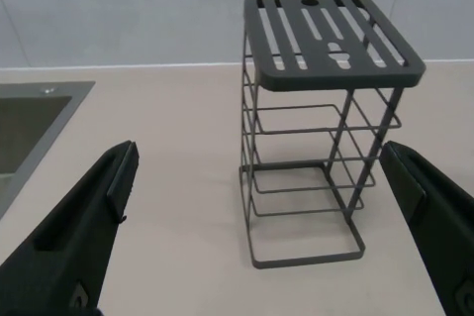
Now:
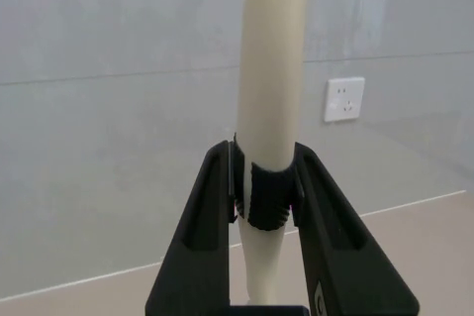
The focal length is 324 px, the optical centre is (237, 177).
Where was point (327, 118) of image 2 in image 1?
out of view
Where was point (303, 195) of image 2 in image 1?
on the gripper
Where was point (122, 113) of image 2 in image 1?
out of view
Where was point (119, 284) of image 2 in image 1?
[232, 65]
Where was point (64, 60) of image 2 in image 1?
out of view
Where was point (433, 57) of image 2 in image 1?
out of view
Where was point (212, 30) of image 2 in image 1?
out of view
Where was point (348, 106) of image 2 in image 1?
out of view
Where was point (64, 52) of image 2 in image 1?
out of view
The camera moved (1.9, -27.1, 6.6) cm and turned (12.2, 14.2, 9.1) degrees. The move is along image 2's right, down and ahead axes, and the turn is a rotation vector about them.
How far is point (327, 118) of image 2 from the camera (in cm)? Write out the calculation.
Same point in image 1: out of view, so can't triangulate
Estimated depth ≈ 62.4 cm
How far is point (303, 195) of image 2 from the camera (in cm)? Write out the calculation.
Same point in image 1: it moves with the camera, so can't triangulate
Estimated depth ≈ 9.0 cm
